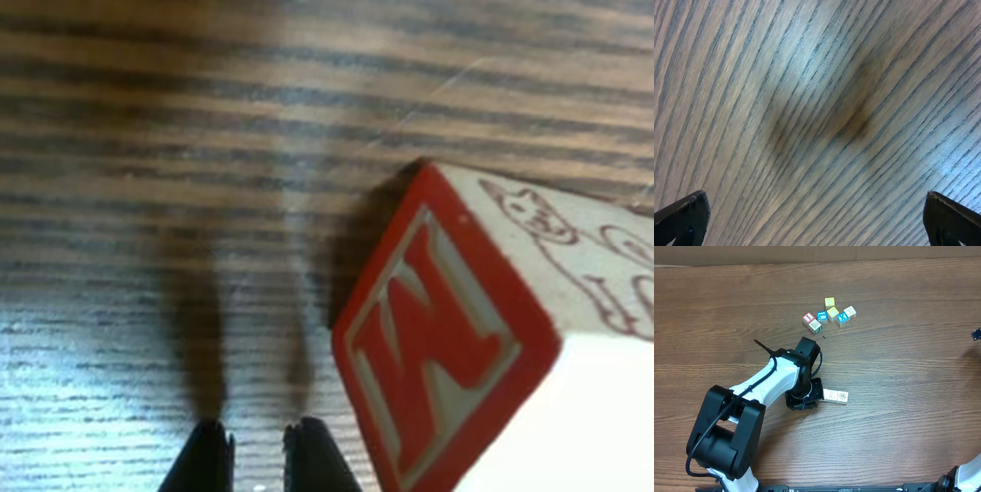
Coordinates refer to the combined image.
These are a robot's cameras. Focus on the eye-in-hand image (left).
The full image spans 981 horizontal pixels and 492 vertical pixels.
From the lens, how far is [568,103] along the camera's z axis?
0.078 m

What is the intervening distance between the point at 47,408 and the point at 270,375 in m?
0.031

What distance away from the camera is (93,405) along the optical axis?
3.47 inches

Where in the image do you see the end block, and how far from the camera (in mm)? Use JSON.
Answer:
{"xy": [611, 383], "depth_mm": 61}

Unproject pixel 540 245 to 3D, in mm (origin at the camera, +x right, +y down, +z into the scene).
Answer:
(21, 0, 68)

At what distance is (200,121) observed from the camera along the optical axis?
0.066m

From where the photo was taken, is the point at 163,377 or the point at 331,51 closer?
the point at 331,51

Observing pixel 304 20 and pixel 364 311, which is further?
pixel 364 311

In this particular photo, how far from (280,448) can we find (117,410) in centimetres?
2.8

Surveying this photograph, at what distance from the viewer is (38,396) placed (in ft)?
0.276

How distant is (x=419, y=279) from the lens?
7.4cm

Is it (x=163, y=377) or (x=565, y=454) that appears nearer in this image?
(x=565, y=454)

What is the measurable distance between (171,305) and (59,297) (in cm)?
1.4

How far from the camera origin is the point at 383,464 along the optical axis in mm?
74

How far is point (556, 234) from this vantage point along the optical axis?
7.2 centimetres

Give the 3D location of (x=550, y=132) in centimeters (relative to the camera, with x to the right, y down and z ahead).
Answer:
(2.6, -1.3, 8.0)

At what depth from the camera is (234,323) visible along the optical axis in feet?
0.280

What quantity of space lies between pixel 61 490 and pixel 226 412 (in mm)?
29
